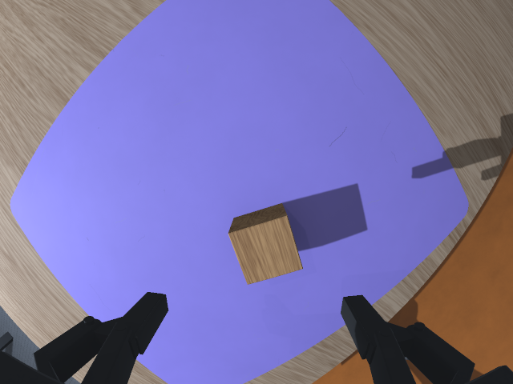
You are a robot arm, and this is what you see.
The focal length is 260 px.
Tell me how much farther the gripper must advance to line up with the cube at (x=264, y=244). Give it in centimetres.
8.1 cm.

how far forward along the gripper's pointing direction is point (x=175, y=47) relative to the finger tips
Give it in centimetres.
12.1 cm.

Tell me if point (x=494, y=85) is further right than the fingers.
Yes.

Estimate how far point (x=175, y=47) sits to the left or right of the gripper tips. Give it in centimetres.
7.7 cm to the left.

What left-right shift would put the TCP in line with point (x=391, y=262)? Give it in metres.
0.141 m to the right.

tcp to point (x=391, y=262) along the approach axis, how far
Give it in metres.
0.129 m.

